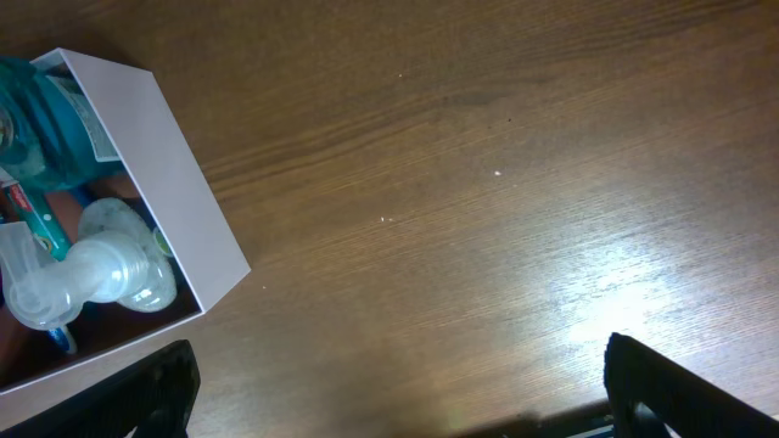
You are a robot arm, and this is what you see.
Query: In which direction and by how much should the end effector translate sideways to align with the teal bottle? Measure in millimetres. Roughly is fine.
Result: left 192
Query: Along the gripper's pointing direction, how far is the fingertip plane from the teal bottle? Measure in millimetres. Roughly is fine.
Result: 149
